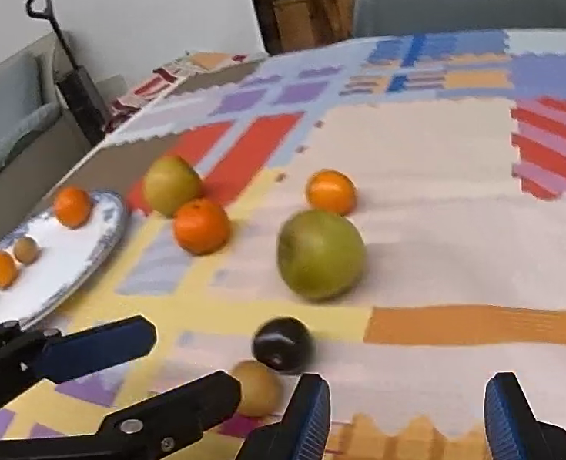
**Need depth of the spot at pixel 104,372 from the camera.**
27.8 cm

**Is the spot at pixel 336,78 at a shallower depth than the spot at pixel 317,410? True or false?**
False

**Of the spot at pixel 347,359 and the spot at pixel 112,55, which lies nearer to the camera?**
The spot at pixel 347,359

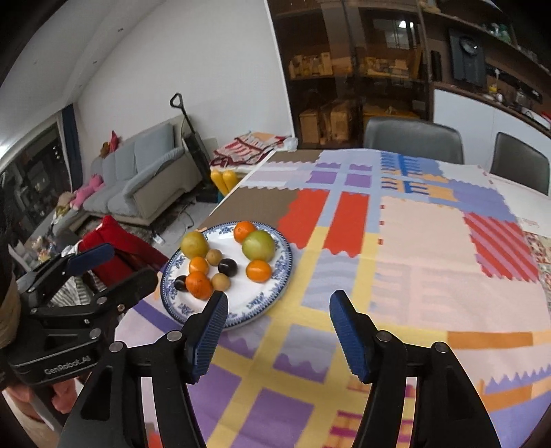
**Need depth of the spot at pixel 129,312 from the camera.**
28.5 cm

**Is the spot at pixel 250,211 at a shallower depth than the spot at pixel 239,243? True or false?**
False

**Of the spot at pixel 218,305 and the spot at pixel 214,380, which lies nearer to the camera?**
The spot at pixel 218,305

